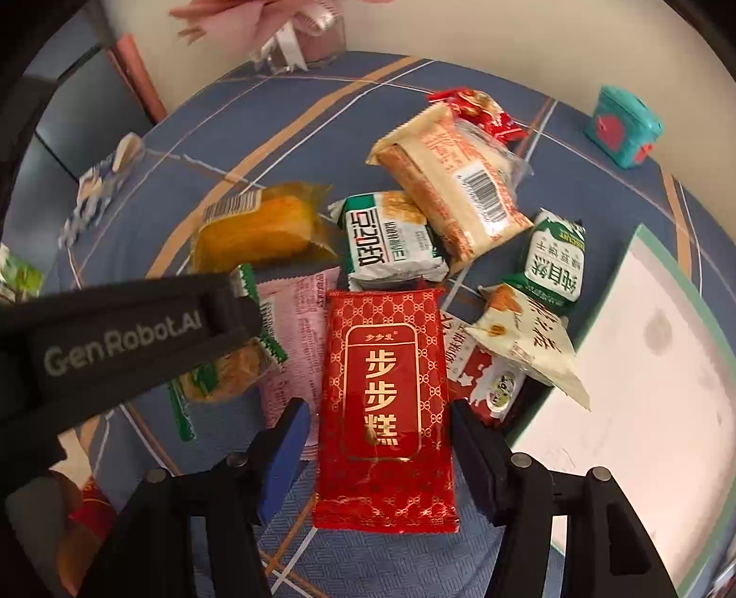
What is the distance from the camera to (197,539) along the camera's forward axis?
118 millimetres

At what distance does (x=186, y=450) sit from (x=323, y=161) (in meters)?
0.255

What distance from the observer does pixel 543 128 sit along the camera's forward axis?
0.794 ft

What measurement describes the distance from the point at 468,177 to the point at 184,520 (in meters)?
0.195

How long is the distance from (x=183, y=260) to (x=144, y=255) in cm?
6.7

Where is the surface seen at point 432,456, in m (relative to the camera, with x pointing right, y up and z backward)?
(0.025, -0.061, -0.099)

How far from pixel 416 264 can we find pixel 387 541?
157mm

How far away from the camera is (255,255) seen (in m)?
0.181

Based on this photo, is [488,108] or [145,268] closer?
[488,108]

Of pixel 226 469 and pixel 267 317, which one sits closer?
pixel 226 469

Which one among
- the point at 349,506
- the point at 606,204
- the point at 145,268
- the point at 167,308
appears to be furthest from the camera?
the point at 145,268

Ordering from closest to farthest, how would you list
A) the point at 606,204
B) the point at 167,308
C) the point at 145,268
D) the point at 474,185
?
the point at 167,308 → the point at 474,185 → the point at 606,204 → the point at 145,268

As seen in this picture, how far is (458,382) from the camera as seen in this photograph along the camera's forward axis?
0.427 feet

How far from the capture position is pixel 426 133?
14.9 centimetres

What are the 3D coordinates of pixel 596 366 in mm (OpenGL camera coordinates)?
(148, -40, -141)

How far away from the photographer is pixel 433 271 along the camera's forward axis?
165 mm

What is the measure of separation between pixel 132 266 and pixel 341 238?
22.8cm

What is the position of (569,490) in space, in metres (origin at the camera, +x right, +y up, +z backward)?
(0.059, -0.054, -0.055)

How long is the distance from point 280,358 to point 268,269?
0.093m

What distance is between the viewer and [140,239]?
238 millimetres

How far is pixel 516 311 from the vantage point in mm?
126

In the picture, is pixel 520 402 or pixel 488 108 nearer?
pixel 520 402

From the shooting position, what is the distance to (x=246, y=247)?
17.2 centimetres
